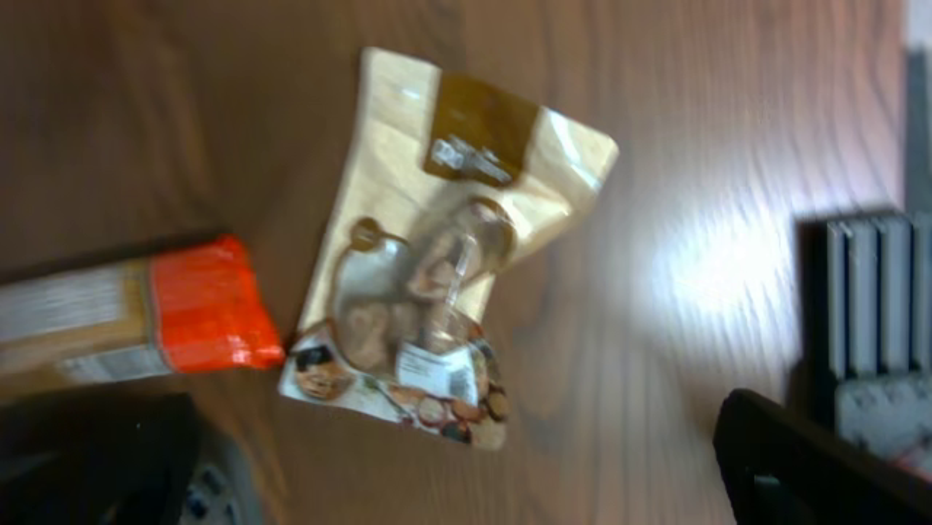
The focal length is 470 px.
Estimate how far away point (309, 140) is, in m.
0.307
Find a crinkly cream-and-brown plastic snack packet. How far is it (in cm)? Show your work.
Position in the image: (476, 169)
Edge pixels: (404, 423), (494, 87)
Apparent span = √((494 - 404)² + (423 - 87)²) = 348 px
Physical span ≈ 21.2 cm
Depth = focal length · physical span / apparent span = 470 · 21.2 / 348 = 28.6 cm
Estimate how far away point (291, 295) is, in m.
0.326
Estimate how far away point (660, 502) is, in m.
0.350
